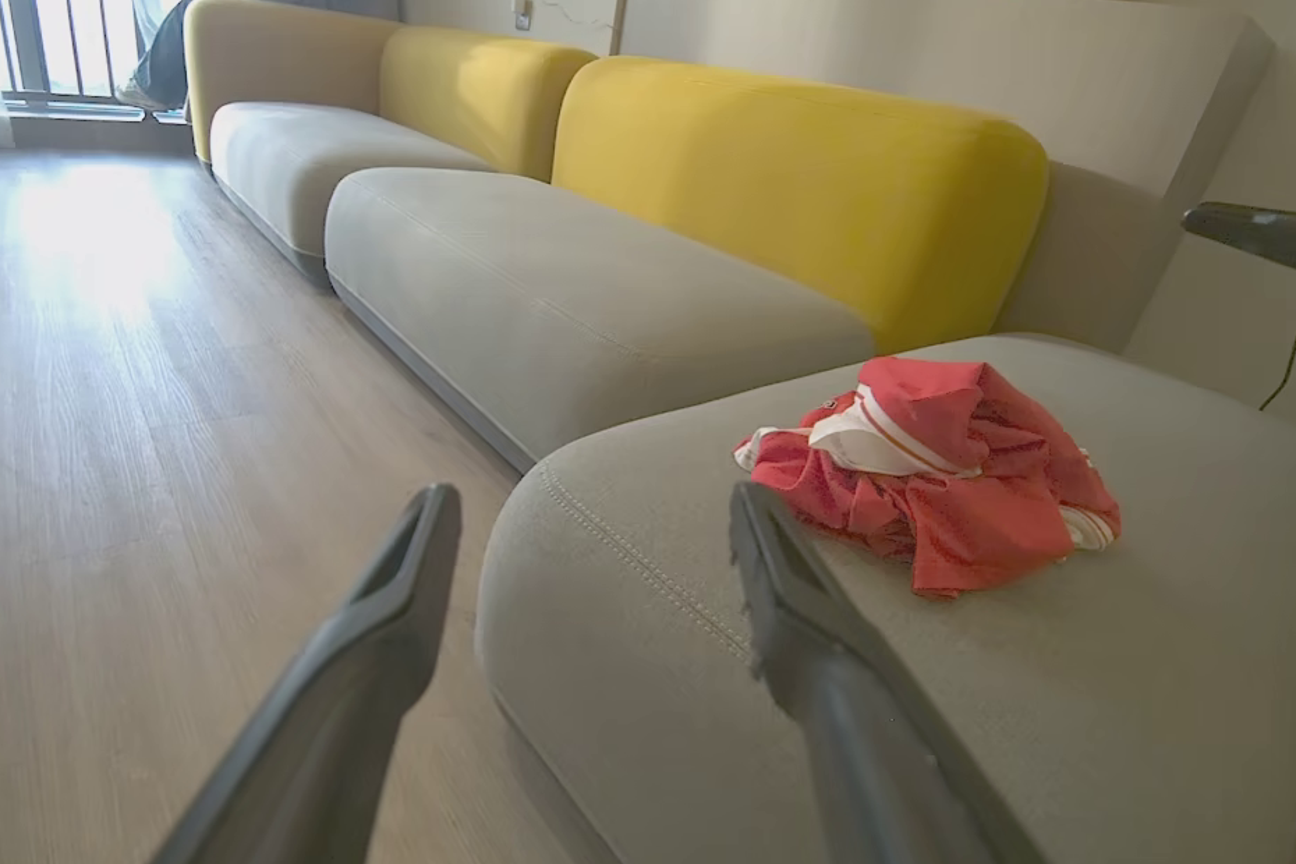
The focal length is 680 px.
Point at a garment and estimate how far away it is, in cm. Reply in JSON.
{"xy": [930, 466], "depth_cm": 43.9}
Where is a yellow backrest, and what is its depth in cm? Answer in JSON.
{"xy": [868, 190], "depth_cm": 112.2}
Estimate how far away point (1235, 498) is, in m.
0.638
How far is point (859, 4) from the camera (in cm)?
138.9
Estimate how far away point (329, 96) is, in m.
2.388
